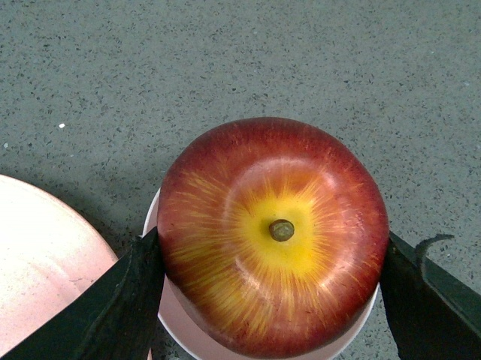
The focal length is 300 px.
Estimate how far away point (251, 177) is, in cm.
8.4
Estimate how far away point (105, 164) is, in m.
0.197
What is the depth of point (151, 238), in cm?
9.0
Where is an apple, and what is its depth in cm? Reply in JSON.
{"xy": [273, 226], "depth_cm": 8.2}
